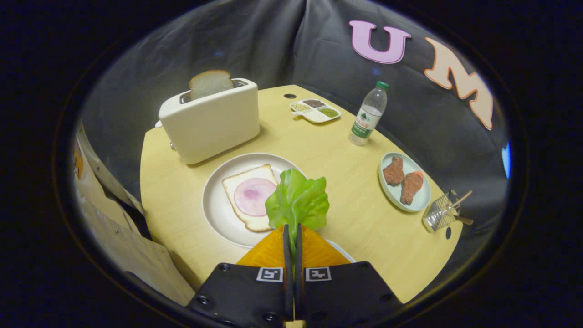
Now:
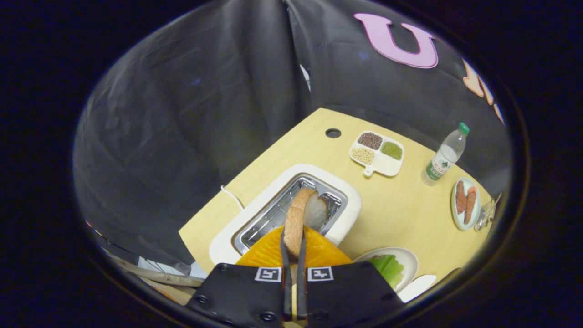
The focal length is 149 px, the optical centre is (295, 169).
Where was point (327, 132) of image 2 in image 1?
[286, 95]
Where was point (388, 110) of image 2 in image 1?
[347, 93]
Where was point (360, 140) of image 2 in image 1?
[305, 101]
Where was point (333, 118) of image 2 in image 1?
[297, 90]
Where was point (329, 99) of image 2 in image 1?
[302, 81]
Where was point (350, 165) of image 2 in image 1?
[288, 111]
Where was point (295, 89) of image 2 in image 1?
[282, 68]
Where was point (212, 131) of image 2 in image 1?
hidden
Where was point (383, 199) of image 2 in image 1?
[298, 135]
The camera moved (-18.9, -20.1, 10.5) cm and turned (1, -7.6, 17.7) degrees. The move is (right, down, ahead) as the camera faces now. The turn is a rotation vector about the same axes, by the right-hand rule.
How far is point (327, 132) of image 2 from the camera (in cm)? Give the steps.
Same point in image 1: (286, 95)
Lens distortion: too large to triangulate
Depth by eye ≈ 50.7 cm
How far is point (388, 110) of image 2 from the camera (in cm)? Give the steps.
Same point in image 1: (347, 93)
Lens distortion: too large to triangulate
Depth by eye ≈ 47.2 cm
